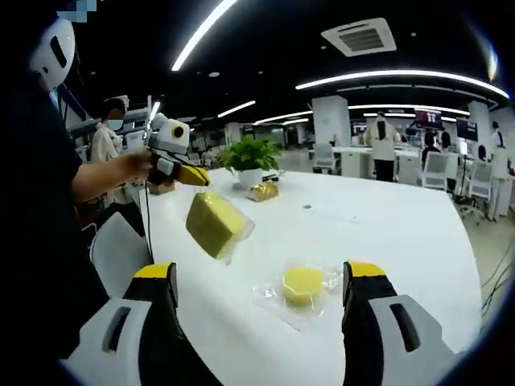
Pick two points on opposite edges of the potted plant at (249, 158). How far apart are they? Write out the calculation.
True size ≈ 26.3 cm
Edge pixels: (235, 170), (270, 142)
Size in pixels = √((270 - 235)² + (170 - 142)²) = 45 px
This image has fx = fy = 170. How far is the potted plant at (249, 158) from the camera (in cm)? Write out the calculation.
Distance from the camera = focal length × true size / size in pixels = 170 × 26.3 / 45 = 99.4 cm
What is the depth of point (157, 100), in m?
3.41
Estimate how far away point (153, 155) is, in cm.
26.2
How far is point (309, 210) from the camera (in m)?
0.66
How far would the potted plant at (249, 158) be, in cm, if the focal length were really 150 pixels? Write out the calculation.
Distance from the camera = focal length × true size / size in pixels = 150 × 26.3 / 45 = 87.7 cm
